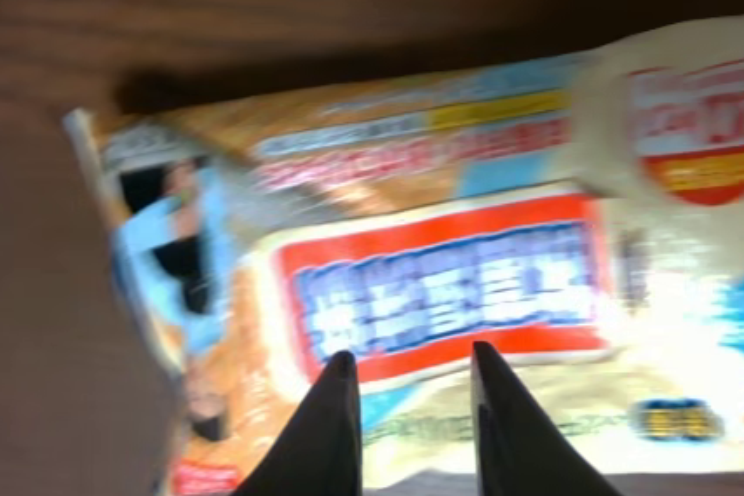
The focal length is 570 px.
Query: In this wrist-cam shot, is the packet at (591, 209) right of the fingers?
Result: yep
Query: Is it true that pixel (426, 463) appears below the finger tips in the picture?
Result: yep
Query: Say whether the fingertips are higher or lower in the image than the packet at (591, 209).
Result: lower
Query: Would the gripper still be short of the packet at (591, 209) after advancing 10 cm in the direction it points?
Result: nope
